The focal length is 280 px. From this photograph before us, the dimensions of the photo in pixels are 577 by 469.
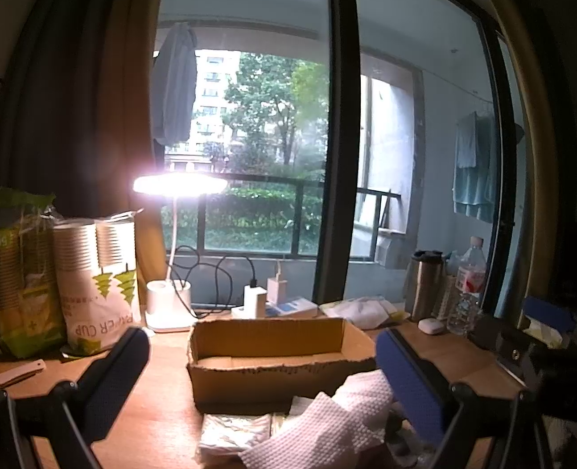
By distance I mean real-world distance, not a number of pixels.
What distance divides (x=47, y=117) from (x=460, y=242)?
2269mm

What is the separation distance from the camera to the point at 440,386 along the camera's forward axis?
69 mm

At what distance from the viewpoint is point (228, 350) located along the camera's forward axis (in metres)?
0.404

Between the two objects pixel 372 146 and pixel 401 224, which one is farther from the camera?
pixel 401 224

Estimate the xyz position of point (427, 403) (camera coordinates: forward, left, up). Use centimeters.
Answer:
(6.8, -4.7, -5.3)

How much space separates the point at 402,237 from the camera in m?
1.434

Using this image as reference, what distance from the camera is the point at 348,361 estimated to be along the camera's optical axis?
322mm

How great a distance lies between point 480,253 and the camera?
50.6 cm

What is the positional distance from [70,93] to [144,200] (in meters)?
0.285

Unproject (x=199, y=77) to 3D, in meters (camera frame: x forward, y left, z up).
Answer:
(0.624, 0.228, 0.430)

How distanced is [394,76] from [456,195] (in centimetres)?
107.8

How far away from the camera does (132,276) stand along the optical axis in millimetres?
395

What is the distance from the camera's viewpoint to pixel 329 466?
184 mm

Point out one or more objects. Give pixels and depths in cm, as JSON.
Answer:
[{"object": "cardboard box", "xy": [275, 358], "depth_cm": 41.9}, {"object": "flat pale packet", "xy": [233, 432], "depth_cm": 21.8}, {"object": "lit desk lamp", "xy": [173, 251], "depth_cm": 51.5}, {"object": "white waffle-textured cloth", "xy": [319, 434], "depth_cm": 20.9}, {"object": "wooden desk", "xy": [155, 416], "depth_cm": 24.6}]

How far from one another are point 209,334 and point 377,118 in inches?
47.87

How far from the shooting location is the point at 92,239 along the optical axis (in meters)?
0.331

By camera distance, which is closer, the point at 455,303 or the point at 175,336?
the point at 175,336

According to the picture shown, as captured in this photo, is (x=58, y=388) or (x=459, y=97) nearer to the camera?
(x=58, y=388)
